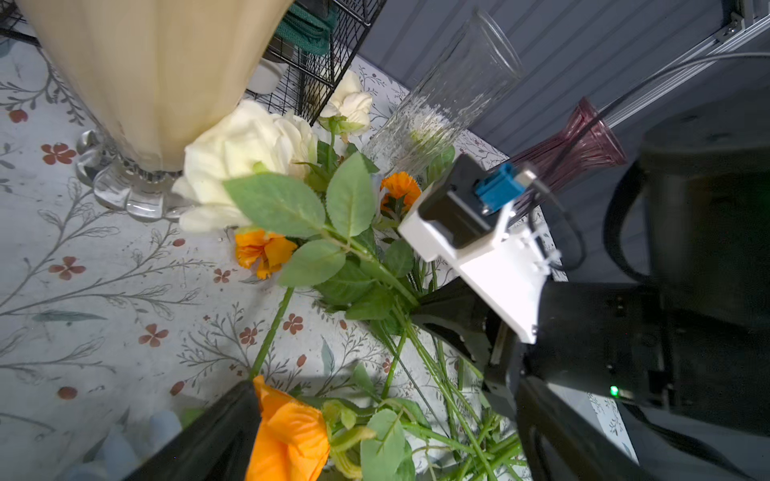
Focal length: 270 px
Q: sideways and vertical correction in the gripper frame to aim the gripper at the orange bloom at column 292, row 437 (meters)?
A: You'd move 0.050 meters to the left and 0.066 meters down.
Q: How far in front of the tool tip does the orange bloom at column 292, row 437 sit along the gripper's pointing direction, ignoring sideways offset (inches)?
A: Estimated 0.9 inches.
